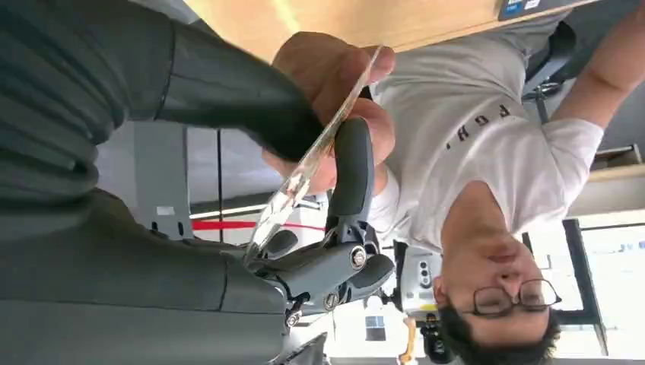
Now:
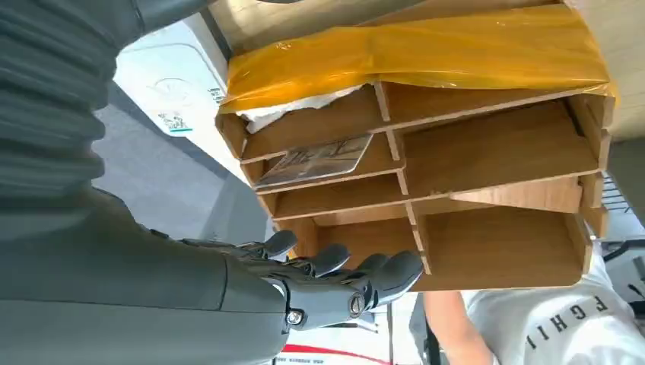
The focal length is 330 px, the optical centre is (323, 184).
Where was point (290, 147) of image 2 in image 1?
out of view
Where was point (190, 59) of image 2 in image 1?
out of view
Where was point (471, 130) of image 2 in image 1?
out of view
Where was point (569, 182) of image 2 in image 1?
out of view
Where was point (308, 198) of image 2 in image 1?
out of view
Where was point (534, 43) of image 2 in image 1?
out of view
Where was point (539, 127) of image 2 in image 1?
out of view
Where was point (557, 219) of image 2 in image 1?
out of view
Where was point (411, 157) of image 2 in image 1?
out of view
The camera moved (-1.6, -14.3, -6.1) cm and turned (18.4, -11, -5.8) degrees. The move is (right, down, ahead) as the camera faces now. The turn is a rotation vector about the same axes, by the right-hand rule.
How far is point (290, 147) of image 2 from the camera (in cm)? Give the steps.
Match in image 1: out of view, so can't triangulate
Estimated depth ≈ 20.4 cm
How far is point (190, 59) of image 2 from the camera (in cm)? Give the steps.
Match in image 1: out of view, so can't triangulate
Estimated depth ≈ 21.7 cm
